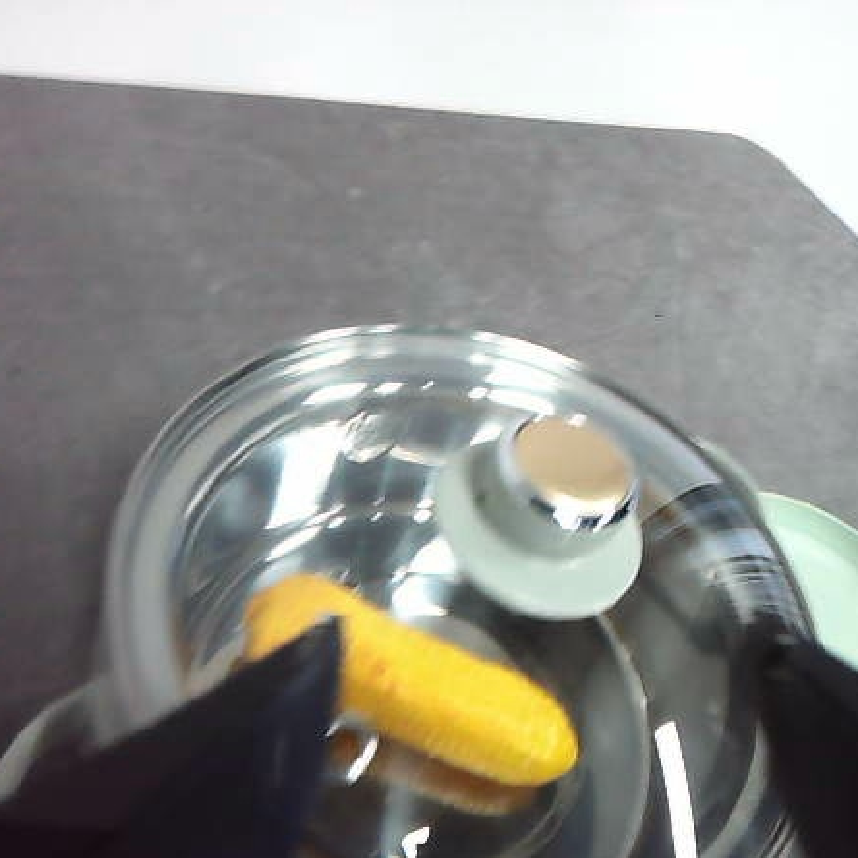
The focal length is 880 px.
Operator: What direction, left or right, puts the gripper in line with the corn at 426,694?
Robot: left
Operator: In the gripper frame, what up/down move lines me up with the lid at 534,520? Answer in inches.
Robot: 1.2 down
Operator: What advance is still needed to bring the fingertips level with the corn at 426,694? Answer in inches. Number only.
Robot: 5.4
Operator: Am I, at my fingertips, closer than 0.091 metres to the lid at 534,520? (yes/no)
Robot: no
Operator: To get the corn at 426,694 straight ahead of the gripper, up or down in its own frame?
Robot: down
